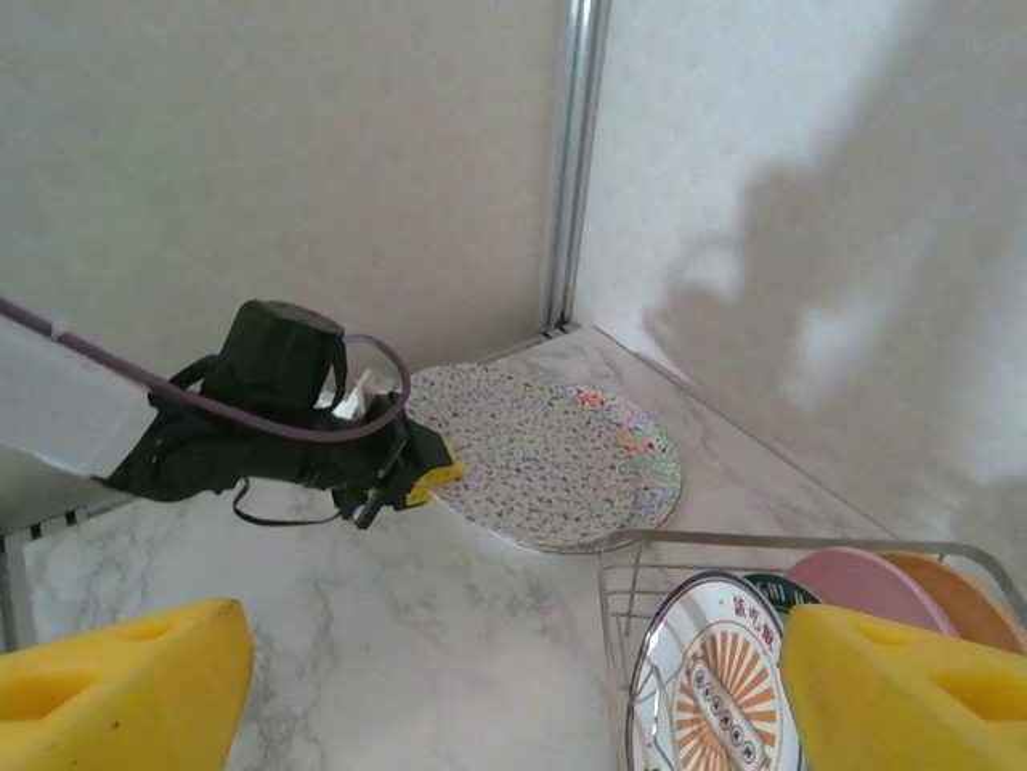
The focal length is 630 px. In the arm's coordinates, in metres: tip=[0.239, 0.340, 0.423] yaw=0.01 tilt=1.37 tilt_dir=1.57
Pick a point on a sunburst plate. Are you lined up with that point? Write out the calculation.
Sunburst plate: at (714, 683)
Where the gripper would land if lowered straight down: below the image
Error right in the image ~ 0.144 m
Error up in the image ~ 0.163 m
Image right, in the arm's axes = (cos(yaw), sin(yaw)) = (cos(0.01), sin(0.01)) = (1.000, 0.010)
Image up, in the arm's axes = (-sin(yaw), cos(yaw)) = (-0.010, 1.000)
Move = error right * image right + error up * image up = 0.144 * (1.000, 0.010) + 0.163 * (-0.010, 1.000) = (0.142, 0.164) m
Target = tip + move = (0.239, 0.340) + (0.142, 0.164) = (0.381, 0.504) m
Length of the move = sqrt(0.142**2 + 0.164**2) = 0.217 m
Lined up (within 0.02 m)? 0.217 >= 0.02, so no
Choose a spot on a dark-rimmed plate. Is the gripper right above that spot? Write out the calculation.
Dark-rimmed plate: at (782, 593)
Where the gripper would land if lowered straight down: below the image
Error right in the image ~ 0.180 m
Error up in the image ~ 0.191 m
Image right, in the arm's axes = (cos(yaw), sin(yaw)) = (cos(0.01), sin(0.01)) = (1.000, 0.010)
Image up, in the arm's axes = (-sin(yaw), cos(yaw)) = (-0.010, 1.000)
Move = error right * image right + error up * image up = 0.180 * (1.000, 0.010) + 0.191 * (-0.010, 1.000) = (0.178, 0.193) m
Target = tip + move = (0.239, 0.340) + (0.178, 0.193) = (0.417, 0.533) m
Length of the move = sqrt(0.178**2 + 0.193**2) = 0.263 m
Lined up (within 0.02 m)? 0.263 >= 0.02, so no
